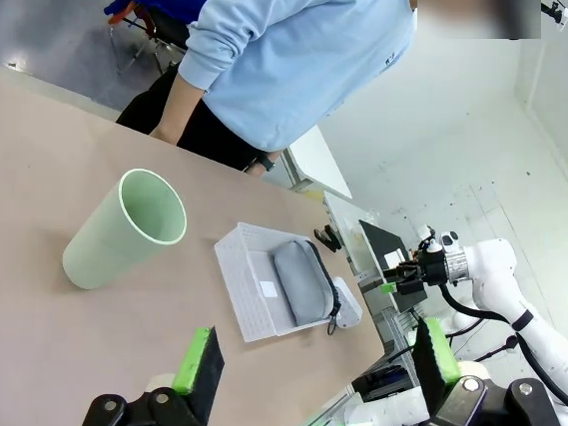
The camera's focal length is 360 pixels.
Prompt: Depth check: which is nearer the camera, the surface at (x=360, y=24) or the cup at (x=126, y=231)?
Response: The cup at (x=126, y=231).

Prompt: how about the surface at (x=90, y=209), is it farther than 13 in from the camera
Response: Yes.

Prompt: Judging from the image, how far is the cup at (x=126, y=231) from the basket at (x=246, y=295)?
Response: 13.0 in.

Prompt: The surface at (x=565, y=247) is how far from the surface at (x=421, y=279)?
Response: 104.5 in.

Prompt: depth from camera for the basket at (x=246, y=295)
Response: 24.1 in.

